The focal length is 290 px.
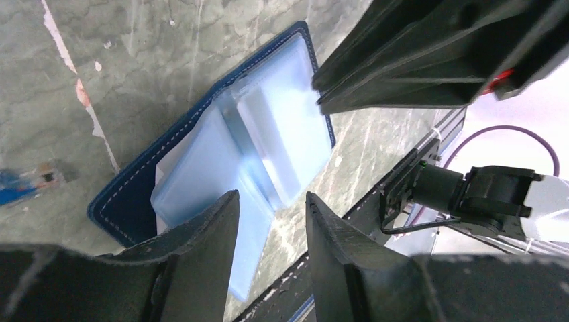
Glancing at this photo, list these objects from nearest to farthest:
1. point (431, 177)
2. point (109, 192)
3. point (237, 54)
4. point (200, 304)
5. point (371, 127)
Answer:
point (200, 304) → point (109, 192) → point (237, 54) → point (371, 127) → point (431, 177)

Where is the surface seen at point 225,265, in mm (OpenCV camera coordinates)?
(-21, 37, 105)

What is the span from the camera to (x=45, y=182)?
97 mm

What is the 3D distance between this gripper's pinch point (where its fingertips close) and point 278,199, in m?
0.047

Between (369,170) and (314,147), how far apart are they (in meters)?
0.145

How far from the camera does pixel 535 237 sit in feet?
1.062

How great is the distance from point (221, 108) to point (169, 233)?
77 millimetres

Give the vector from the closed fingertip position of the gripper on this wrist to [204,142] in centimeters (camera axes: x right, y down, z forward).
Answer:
(-3.1, -2.7, -1.4)

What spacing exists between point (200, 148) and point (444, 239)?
0.925m

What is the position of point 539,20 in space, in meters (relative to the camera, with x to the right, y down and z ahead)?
(0.090, -0.050, 0.102)

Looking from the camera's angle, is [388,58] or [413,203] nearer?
[388,58]

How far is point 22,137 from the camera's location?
99mm

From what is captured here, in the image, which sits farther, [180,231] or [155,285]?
[180,231]

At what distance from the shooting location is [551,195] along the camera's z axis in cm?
31.3

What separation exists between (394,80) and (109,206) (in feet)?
0.471

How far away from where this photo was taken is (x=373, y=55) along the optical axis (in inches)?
5.22

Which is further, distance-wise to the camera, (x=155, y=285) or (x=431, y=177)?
(x=431, y=177)

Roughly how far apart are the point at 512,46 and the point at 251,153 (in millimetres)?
129

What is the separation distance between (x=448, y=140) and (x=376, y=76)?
0.517 m

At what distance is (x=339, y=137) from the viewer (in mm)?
258

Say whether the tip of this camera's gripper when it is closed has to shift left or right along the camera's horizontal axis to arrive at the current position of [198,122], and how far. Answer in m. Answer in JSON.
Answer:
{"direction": "left", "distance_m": 0.036}

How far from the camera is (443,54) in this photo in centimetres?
13.2

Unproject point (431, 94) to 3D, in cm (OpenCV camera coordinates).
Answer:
(8.0, -3.7, 15.6)

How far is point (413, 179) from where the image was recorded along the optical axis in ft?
1.359

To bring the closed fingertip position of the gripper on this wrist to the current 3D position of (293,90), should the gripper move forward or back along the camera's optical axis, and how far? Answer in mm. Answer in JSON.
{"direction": "forward", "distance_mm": 26}

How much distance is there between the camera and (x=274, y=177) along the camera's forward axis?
185 mm

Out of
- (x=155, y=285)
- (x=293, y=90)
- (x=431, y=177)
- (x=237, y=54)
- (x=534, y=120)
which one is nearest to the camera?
(x=155, y=285)
